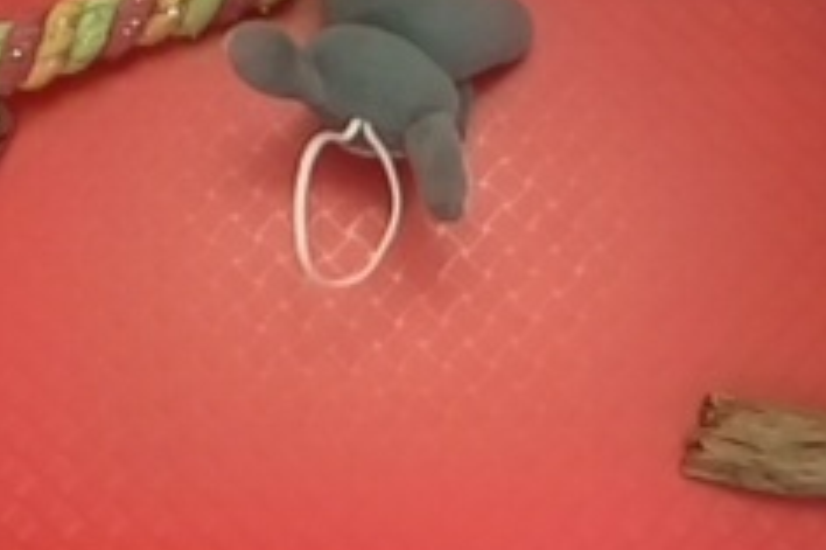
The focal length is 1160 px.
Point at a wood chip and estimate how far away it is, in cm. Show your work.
Location: (757, 450)
Endpoints: (812, 493), (824, 410)
Apparent size = √((824 - 812)² + (493 - 410)²) = 84 px
Real size ≈ 2.1 cm
Depth = focal length × real size / apparent size = 1160 × 2.1 / 84 = 29.0 cm
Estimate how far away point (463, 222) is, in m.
0.297
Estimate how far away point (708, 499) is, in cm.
29.3
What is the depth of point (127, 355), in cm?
29.4
